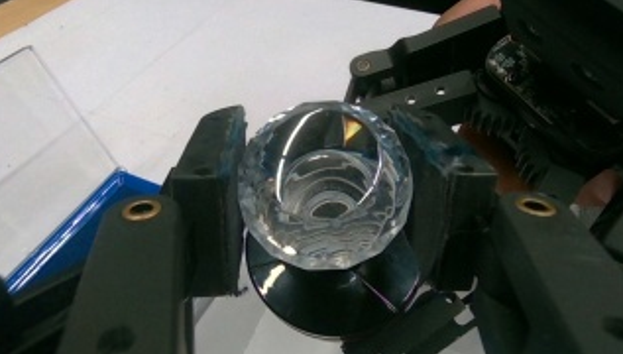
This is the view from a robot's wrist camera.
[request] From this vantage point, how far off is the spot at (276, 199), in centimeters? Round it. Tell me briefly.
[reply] The camera sees the spot at (276, 199) at a depth of 9cm.
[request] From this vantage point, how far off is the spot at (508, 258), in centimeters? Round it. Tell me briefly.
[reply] The camera sees the spot at (508, 258) at a depth of 7cm.
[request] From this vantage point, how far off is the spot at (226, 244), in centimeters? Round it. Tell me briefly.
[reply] The camera sees the spot at (226, 244) at a depth of 8cm.
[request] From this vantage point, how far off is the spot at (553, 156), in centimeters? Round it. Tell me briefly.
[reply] The camera sees the spot at (553, 156) at a depth of 13cm.
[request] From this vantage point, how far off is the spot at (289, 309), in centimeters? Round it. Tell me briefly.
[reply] The camera sees the spot at (289, 309) at a depth of 12cm.
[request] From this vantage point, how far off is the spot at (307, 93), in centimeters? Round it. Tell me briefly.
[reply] The camera sees the spot at (307, 93) at a depth of 35cm.
